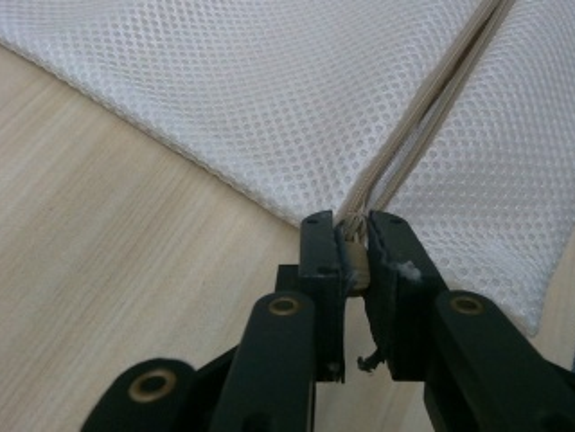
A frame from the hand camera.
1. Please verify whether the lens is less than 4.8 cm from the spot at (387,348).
no
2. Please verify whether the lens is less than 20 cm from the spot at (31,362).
yes
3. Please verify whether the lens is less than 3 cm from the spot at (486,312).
no
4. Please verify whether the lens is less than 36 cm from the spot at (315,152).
yes
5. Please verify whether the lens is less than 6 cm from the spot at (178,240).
no
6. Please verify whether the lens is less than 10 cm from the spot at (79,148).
no
